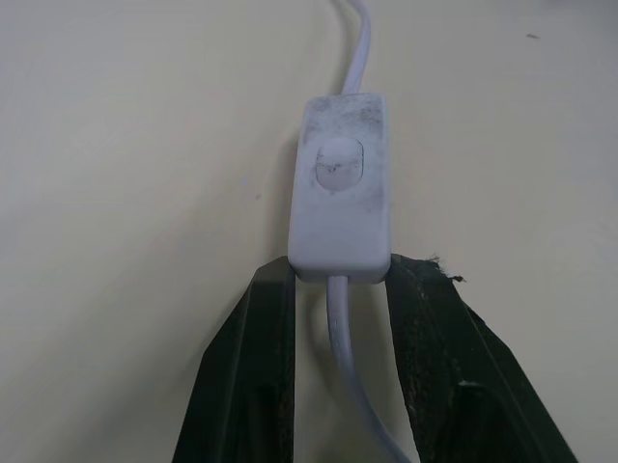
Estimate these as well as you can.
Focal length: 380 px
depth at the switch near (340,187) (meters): 0.09
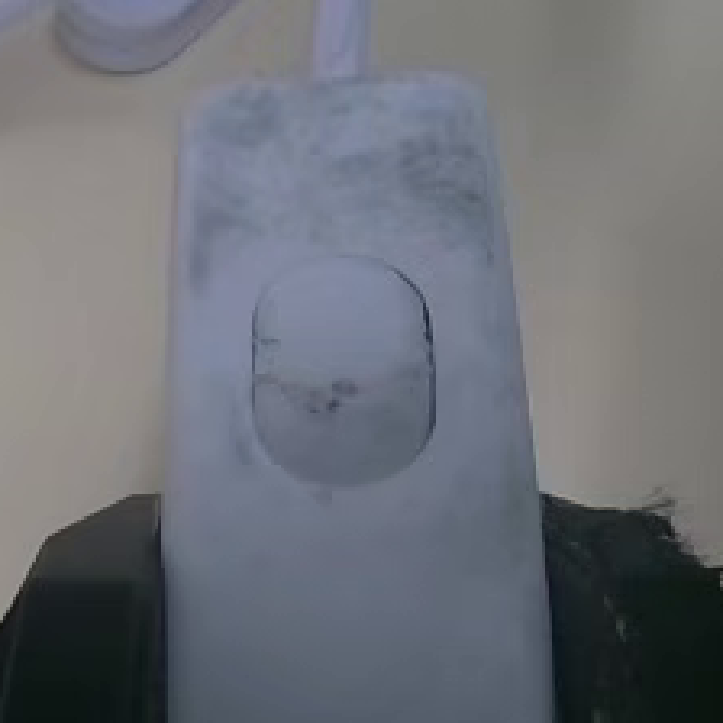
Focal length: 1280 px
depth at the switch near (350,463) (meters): 0.08
